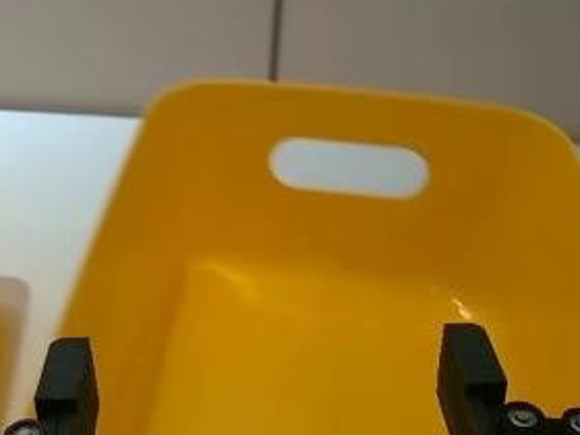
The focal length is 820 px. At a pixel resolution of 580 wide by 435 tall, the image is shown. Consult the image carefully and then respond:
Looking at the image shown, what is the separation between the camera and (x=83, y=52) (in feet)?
1.810

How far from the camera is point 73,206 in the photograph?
0.504 meters

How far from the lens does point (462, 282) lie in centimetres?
45.9

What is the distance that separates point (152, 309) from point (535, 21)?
0.318m

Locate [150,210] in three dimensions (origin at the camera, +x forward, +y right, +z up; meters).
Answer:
(0.391, -0.068, 0.003)

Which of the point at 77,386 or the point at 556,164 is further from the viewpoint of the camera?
the point at 556,164

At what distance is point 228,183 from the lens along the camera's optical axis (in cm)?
43.0

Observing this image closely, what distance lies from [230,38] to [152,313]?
222 millimetres

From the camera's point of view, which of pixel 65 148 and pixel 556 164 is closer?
pixel 556 164

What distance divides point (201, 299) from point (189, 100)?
119mm

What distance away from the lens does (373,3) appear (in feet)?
1.758

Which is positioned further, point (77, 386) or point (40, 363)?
point (40, 363)

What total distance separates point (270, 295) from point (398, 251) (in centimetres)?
7.5

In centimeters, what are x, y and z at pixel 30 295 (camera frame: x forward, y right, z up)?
(44.3, -14.5, -4.3)

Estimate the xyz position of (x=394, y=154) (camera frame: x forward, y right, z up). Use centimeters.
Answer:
(58.4, 7.3, 4.4)

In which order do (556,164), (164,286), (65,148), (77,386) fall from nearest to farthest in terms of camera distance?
(77,386), (556,164), (164,286), (65,148)

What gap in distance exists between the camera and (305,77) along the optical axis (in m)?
0.572

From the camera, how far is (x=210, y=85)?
1.260 ft

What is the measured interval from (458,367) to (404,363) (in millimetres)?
265

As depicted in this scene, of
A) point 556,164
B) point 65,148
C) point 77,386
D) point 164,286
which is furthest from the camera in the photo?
point 65,148

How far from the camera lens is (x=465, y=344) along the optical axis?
0.584 feet

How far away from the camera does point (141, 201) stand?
1.234 feet

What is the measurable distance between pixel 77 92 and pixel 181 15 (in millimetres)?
97
